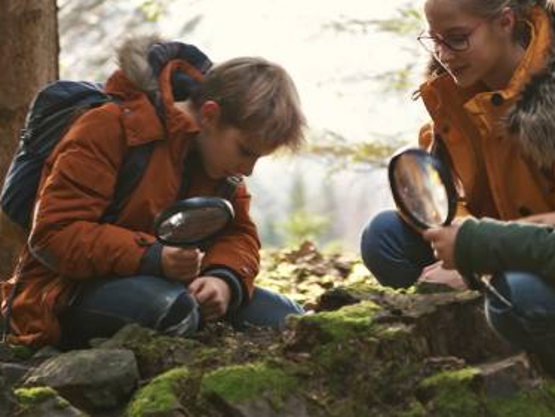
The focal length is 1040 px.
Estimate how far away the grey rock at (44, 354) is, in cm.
353.9
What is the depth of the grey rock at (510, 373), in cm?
310.2
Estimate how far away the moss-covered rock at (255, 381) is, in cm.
298.0
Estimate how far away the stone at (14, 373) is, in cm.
327.3
